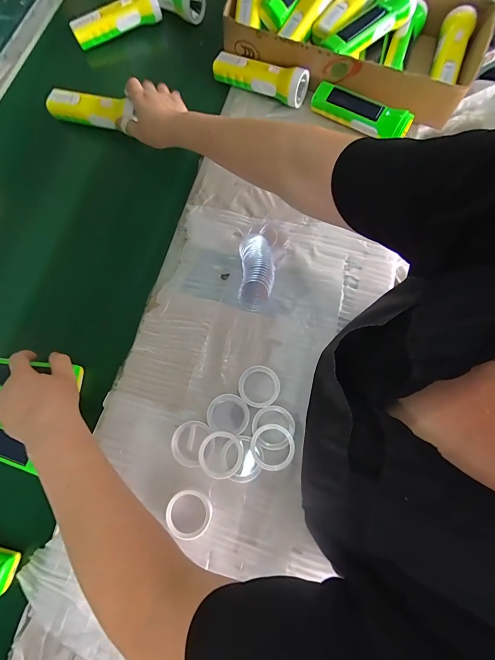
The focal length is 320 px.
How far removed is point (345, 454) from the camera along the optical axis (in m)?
0.249

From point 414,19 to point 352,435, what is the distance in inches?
24.65

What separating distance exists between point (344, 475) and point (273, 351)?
21.7 centimetres

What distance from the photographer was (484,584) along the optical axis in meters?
0.140

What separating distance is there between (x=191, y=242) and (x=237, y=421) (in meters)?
0.270

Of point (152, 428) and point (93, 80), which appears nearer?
point (152, 428)

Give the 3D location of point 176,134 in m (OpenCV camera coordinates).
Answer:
(-0.096, -0.264, 0.428)

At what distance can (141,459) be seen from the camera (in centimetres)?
39.6

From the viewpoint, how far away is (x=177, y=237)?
486mm

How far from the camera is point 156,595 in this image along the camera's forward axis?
0.781 ft

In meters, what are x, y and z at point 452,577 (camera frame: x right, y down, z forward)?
(0.097, 0.117, 0.151)

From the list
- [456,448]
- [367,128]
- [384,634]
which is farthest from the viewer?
[367,128]

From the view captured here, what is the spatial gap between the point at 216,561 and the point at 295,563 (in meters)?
0.091

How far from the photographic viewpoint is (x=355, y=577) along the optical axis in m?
0.188

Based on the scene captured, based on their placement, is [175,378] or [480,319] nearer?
[480,319]

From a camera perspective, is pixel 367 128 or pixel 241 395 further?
pixel 367 128

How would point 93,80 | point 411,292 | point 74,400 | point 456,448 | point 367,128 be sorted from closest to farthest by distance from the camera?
point 456,448
point 411,292
point 74,400
point 367,128
point 93,80

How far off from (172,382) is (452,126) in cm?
63.8

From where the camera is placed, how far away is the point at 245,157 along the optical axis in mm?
385

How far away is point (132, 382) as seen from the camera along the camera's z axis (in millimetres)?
421

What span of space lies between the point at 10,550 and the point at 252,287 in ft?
1.436

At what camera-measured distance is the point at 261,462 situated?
373mm

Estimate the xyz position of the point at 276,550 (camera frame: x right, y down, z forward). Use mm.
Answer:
(33, 252, 363)
